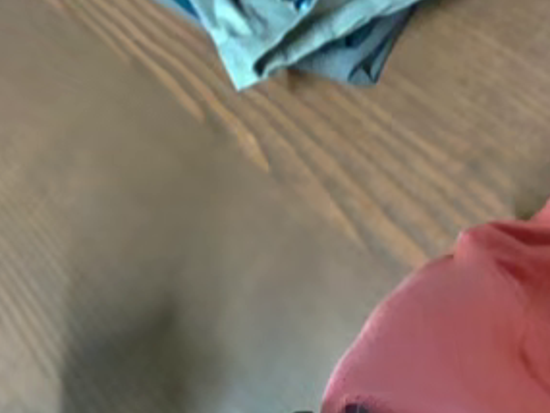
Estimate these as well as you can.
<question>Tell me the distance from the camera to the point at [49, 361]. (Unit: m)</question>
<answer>0.386 meters</answer>
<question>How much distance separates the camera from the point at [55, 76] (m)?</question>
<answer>0.456 meters</answer>
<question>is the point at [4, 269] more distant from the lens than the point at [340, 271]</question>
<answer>yes</answer>
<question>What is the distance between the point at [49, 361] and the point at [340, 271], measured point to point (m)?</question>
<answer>0.188 meters</answer>
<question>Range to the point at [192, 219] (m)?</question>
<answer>0.382 meters</answer>
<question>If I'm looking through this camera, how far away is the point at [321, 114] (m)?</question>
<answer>0.373 meters</answer>
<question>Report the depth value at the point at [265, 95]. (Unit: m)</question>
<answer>0.391 meters</answer>
